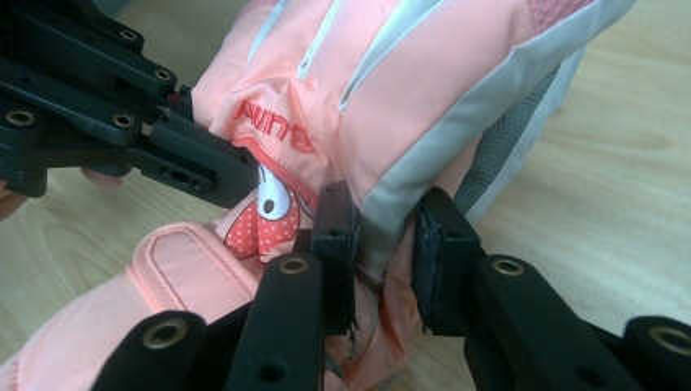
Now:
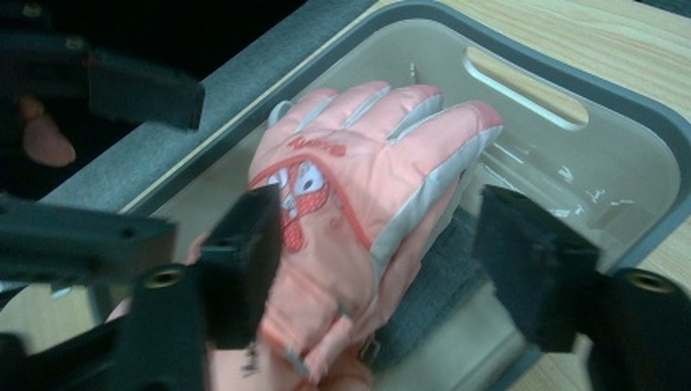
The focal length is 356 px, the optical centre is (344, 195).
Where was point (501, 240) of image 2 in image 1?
on the gripper
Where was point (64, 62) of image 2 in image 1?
moved
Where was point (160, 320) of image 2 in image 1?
on the gripper
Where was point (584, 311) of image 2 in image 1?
on the gripper
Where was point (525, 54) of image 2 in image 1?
out of view
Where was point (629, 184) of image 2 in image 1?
out of view
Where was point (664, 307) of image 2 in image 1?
on the gripper
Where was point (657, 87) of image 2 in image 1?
out of view
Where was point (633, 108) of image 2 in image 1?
out of view
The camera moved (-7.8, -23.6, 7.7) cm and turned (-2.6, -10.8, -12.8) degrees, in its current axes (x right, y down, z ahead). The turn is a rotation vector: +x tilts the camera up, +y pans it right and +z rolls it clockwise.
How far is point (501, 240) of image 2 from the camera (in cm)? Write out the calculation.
Match in image 1: it moves with the camera, so can't triangulate
Depth ≈ 8.2 cm
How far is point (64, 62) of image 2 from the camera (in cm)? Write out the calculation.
Match in image 1: it moved, so can't triangulate
Depth ≈ 12.9 cm
